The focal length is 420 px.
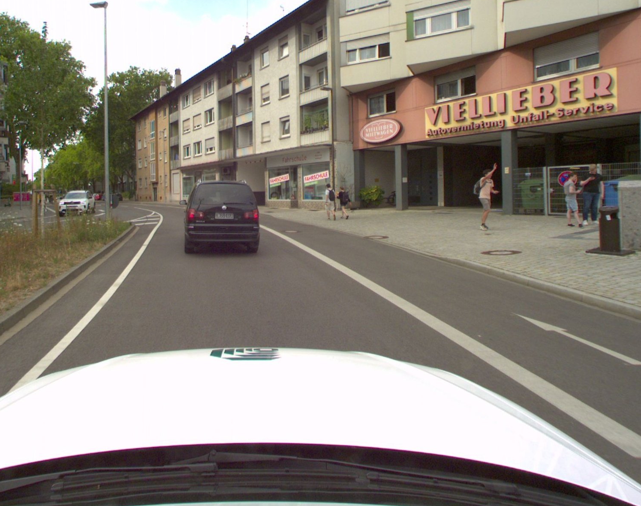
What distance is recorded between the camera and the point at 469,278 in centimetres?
819

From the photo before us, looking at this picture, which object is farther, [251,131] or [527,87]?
[251,131]

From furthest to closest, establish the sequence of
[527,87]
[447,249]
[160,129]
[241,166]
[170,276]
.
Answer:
[160,129], [241,166], [527,87], [447,249], [170,276]

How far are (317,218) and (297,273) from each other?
13.7 metres

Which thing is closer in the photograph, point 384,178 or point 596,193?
point 596,193

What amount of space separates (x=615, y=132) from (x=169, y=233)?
2087cm

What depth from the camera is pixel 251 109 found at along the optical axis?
31.7 meters

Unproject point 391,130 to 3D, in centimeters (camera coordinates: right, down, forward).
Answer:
(365, -656, 2295)

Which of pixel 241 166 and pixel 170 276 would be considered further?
pixel 241 166

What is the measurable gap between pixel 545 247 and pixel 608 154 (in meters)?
17.2

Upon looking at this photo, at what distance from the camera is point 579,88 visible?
16.5 metres

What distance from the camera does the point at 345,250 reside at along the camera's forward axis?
35.6 ft

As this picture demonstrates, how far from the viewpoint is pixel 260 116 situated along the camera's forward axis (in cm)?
3063

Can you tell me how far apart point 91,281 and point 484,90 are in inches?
726

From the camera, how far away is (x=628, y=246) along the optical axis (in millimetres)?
10062

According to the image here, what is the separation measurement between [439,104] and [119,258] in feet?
57.7

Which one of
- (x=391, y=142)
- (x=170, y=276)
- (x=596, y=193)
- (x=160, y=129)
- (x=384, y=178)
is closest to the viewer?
(x=170, y=276)

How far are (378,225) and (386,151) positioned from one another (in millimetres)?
11588

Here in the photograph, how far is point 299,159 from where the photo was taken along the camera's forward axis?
90.1 feet

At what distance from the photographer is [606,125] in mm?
19115

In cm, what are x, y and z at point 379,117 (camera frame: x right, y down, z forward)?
(317, -757, 2371)

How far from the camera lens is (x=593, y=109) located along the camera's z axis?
1638 cm

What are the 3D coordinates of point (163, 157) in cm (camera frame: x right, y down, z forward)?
(-2000, -1171, 4900)
